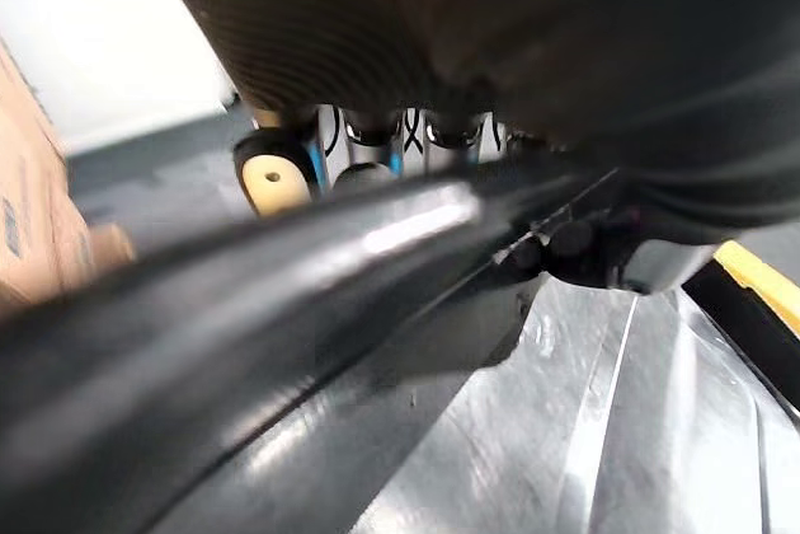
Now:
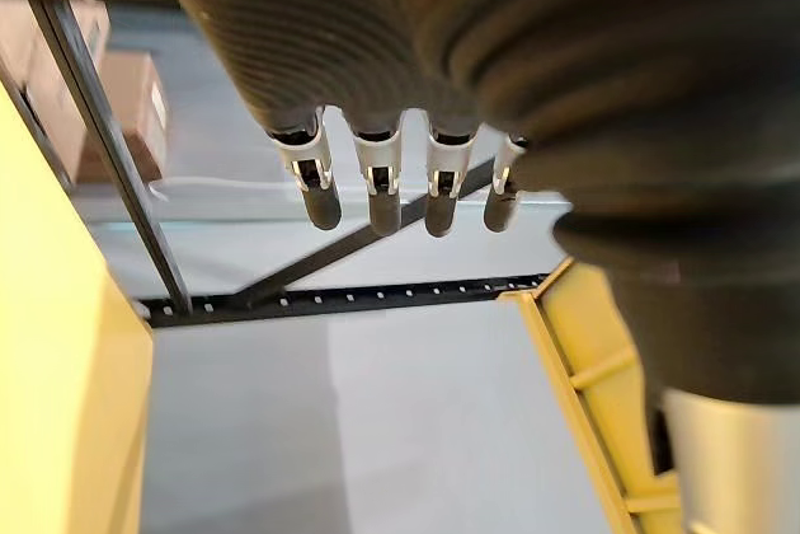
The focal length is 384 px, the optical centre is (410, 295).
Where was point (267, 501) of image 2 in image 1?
out of view
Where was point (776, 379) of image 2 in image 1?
on the gripper
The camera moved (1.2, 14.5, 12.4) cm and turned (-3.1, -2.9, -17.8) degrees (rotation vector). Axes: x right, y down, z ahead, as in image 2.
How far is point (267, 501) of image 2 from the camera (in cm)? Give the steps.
Same point in image 1: out of view, so can't triangulate
Depth by eye ~ 70.1 cm
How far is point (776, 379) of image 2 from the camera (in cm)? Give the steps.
Same point in image 1: it moves with the camera, so can't triangulate
Depth by eye ~ 5.1 cm
